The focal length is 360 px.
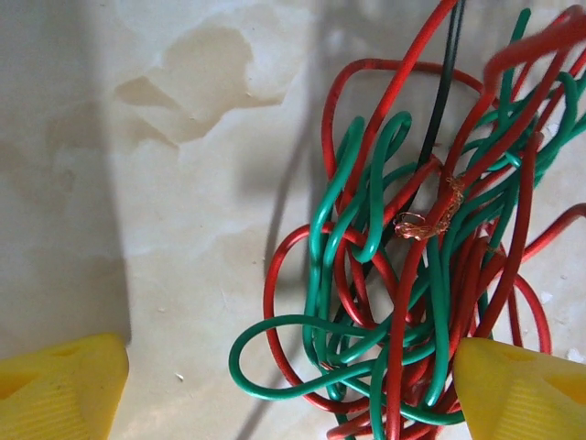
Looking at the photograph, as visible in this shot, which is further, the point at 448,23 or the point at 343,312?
the point at 448,23

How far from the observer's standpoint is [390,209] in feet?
0.363

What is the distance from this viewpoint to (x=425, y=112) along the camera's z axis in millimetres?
133

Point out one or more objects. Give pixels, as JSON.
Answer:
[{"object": "short bare copper strand", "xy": [417, 230]}]

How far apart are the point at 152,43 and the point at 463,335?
119 mm

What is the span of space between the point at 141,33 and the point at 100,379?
3.42 inches

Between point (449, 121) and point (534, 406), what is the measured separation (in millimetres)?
104

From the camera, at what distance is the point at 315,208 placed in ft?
0.385

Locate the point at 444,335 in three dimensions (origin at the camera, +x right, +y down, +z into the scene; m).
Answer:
(0.043, 0.030, 0.097)

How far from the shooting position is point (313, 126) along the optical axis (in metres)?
0.115

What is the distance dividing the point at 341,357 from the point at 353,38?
10.2 cm

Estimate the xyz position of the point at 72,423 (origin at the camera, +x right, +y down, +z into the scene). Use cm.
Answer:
(-4.4, 4.1, 7.3)

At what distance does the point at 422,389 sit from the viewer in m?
0.105

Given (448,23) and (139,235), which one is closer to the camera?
(139,235)

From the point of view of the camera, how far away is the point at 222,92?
103 mm

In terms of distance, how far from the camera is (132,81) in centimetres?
9.4

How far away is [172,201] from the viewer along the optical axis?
100 mm
